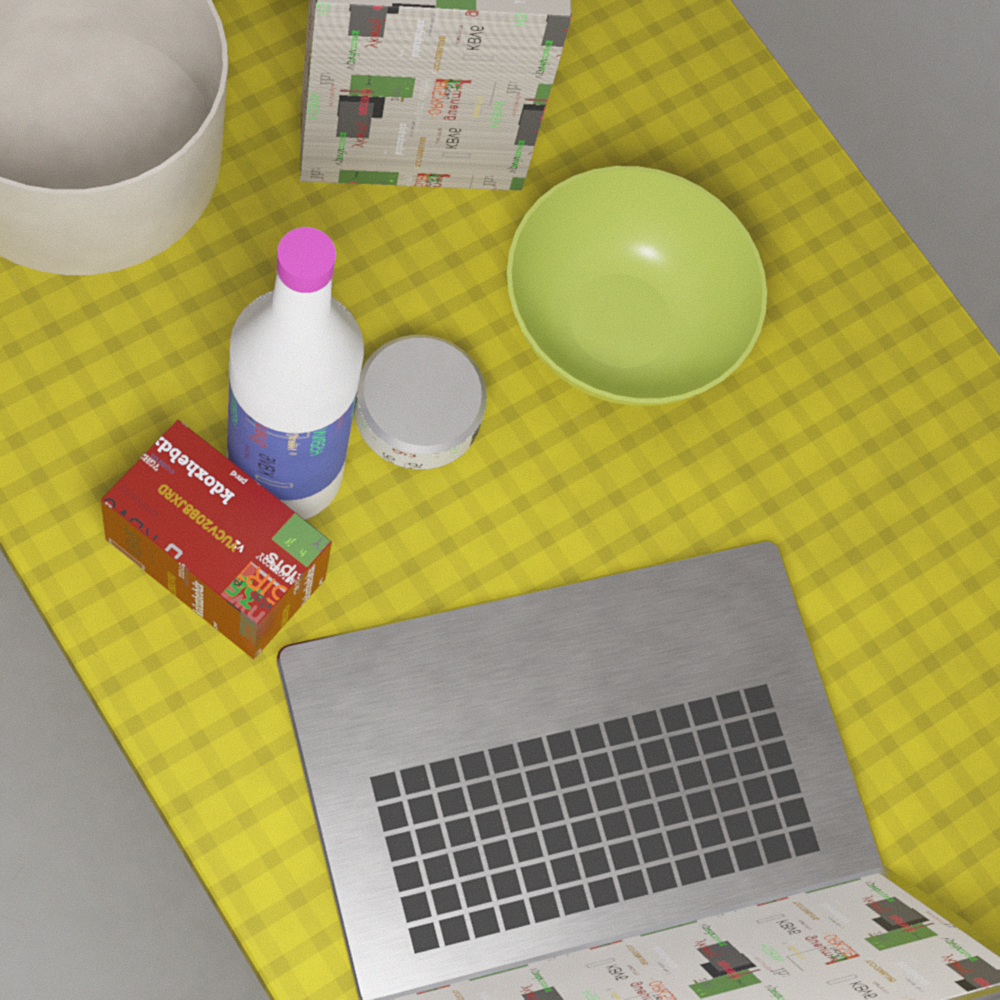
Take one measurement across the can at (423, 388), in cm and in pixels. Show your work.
True size ≈ 8.9 cm
Endpoints: (410, 468), (432, 336)
Size in pixels = √((432 - 410)² + (468 - 336)²) = 134 px
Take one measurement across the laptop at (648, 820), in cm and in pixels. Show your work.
True size ≈ 34.0 cm
Endpoints: (331, 890), (854, 775)
Size in pixels = √((854 - 331)² + (890 - 775)²) = 535 px
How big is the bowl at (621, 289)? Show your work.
True size ≈ 16.8 cm
Endpoints: (519, 324), (754, 245)
Size in pixels = √((754 - 519)² + (324 - 245)²) = 248 px
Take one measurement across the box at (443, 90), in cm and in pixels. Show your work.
True size ≈ 15.8 cm
Endpoints: (302, 85), (548, 95)
Size in pixels = √((548 - 302)² + (95 - 85)²) = 246 px
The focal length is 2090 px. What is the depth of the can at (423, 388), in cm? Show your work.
Depth = focal length · true size / size in pixels = 2090 · 8.9 / 134 = 138.8 cm
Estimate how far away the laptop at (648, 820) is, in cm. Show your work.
Depth = focal length · true size / size in pixels = 2090 · 34.0 / 535 = 132.8 cm
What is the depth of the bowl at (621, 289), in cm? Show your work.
Depth = focal length · true size / size in pixels = 2090 · 16.8 / 248 = 141.6 cm
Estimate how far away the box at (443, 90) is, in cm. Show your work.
Depth = focal length · true size / size in pixels = 2090 · 15.8 / 246 = 134.2 cm
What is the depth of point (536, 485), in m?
1.383
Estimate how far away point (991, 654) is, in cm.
138.3
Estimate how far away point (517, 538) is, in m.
1.368
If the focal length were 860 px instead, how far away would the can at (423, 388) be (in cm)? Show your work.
Depth = focal length · true size / size in pixels = 860 · 8.9 / 134 = 57.1 cm
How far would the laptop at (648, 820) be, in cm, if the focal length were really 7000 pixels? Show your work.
Depth = focal length · true size / size in pixels = 7000 · 34.0 / 535 = 444.9 cm
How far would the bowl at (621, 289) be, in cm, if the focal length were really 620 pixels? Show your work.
Depth = focal length · true size / size in pixels = 620 · 16.8 / 248 = 42.0 cm
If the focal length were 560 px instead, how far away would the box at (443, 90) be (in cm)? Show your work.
Depth = focal length · true size / size in pixels = 560 · 15.8 / 246 = 36.0 cm
